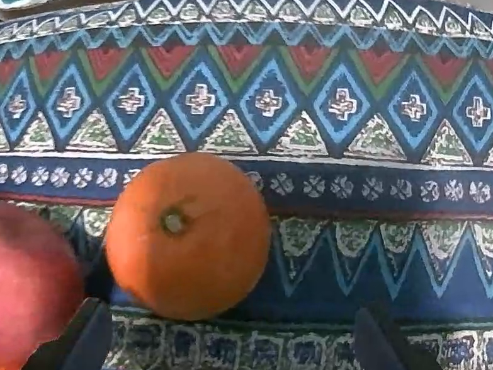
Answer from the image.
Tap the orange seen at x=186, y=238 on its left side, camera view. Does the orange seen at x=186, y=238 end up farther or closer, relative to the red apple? Farther.
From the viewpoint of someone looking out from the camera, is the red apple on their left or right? Left.
